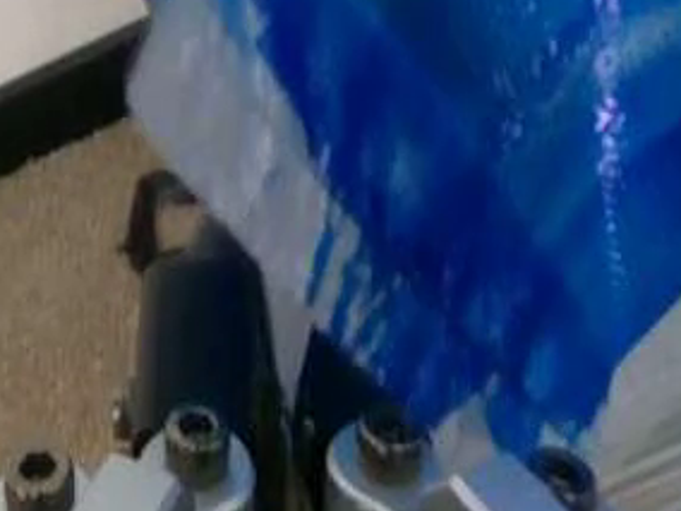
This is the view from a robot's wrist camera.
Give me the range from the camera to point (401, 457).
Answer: 3.6 in
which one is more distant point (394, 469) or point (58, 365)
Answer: Point (58, 365)
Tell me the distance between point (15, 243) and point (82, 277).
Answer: 2.2 in
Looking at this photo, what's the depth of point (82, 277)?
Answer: 18.2 in
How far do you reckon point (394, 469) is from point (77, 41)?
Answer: 17.3 in
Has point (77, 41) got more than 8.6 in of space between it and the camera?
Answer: Yep
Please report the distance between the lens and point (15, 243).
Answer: 18.8 in
